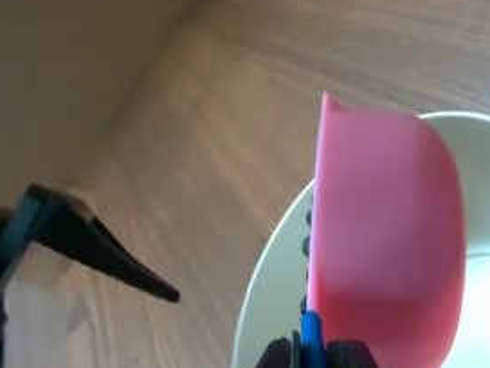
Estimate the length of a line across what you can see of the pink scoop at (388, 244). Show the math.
Actual size ~ 3.5 cm
Edge pixels: (312, 239), (463, 249)
Apparent size = sqrt((463 - 312)**2 + (249 - 239)**2) = 151 px
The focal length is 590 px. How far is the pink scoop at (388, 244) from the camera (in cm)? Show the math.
Distance from the camera = focal length * actual size / apparent size = 590 * 3.5 / 151 = 13.7 cm
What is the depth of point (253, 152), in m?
0.54
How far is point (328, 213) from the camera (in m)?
0.13
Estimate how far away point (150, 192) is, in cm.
67.7
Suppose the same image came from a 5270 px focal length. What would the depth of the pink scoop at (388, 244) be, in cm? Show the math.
Distance from the camera = focal length * actual size / apparent size = 5270 * 3.5 / 151 = 122.2 cm
